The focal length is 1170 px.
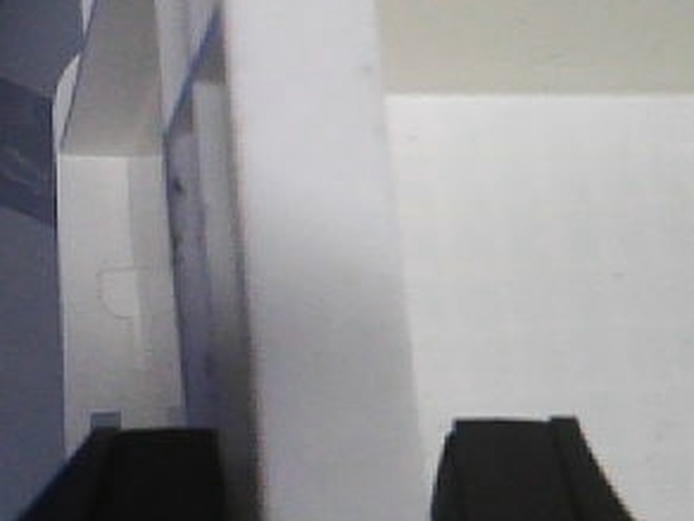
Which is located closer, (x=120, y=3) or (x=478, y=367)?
(x=120, y=3)

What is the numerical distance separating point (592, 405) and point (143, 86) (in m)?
0.159

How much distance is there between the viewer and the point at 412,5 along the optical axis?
1.013 ft

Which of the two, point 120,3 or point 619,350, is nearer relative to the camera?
point 120,3

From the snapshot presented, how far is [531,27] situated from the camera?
32.5 centimetres

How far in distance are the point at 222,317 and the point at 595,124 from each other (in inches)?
10.97

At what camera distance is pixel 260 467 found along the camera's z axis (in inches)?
3.59

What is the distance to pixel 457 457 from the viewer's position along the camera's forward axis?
0.096m

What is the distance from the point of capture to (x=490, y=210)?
35.5cm

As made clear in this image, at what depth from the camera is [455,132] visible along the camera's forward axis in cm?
35.9

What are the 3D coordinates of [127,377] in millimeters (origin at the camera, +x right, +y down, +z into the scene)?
(-60, 32, 319)

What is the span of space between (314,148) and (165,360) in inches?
8.93

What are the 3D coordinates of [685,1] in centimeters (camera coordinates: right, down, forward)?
(9.3, -7.2, 32.1)

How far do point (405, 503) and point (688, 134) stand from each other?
309 millimetres

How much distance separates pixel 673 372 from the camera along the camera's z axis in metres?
0.356

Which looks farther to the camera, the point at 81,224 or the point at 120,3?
the point at 81,224

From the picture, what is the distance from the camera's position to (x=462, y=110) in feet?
1.183

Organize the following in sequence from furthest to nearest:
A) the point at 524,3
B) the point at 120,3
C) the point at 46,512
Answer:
the point at 524,3, the point at 120,3, the point at 46,512

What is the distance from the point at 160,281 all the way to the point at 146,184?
0.098 feet

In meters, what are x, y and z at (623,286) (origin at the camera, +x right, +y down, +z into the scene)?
(0.084, 0.008, 0.358)

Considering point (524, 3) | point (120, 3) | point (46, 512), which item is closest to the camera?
point (46, 512)

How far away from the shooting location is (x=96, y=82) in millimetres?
295

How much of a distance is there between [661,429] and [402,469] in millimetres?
275
